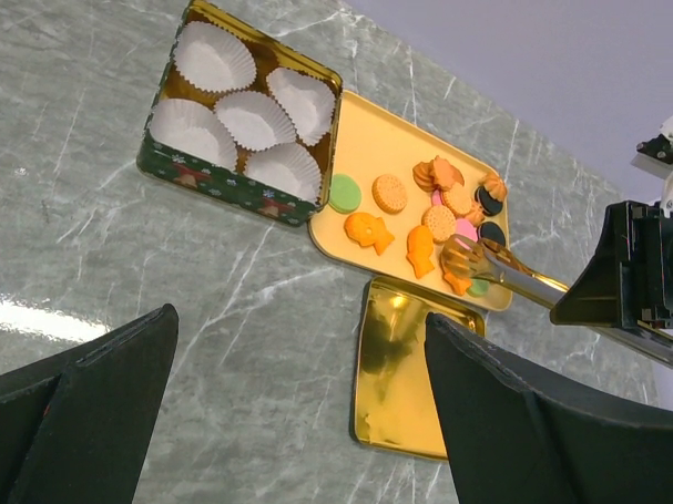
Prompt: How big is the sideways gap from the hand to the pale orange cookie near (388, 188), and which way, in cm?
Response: 8.7 cm right.

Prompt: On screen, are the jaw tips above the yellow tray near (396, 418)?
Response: Yes.

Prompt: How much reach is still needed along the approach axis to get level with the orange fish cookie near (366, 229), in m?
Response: 0.253 m.

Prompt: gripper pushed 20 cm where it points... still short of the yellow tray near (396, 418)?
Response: No.

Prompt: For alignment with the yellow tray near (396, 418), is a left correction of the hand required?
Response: No.

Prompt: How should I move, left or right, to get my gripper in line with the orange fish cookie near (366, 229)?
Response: Right.

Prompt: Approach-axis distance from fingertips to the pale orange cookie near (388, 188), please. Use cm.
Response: 32.0 cm.

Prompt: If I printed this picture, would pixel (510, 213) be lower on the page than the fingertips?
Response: No.

